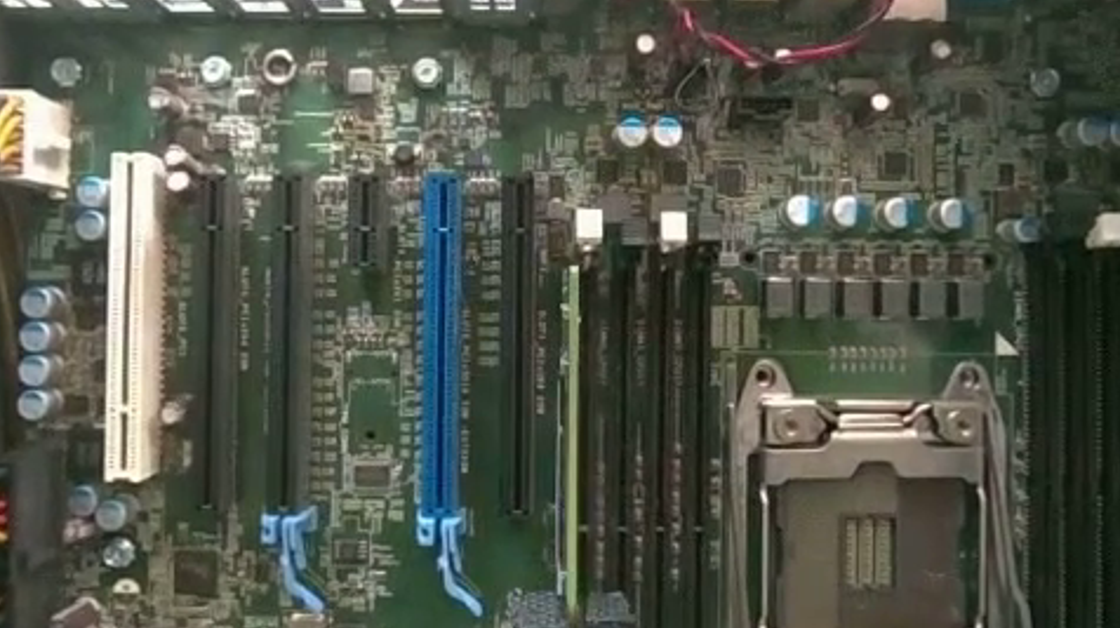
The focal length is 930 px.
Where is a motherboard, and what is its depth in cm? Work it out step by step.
Location: (436, 323)
Opposite edges: (29, 411), (1035, 357)
Size in pixels = √((1035 - 29)² + (411 - 357)²) = 1007 px
True size ≈ 27.1 cm
Depth = focal length · true size / size in pixels = 930 · 27.1 / 1007 = 25.0 cm
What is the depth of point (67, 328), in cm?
25.2
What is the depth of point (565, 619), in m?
0.127
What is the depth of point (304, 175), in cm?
24.5
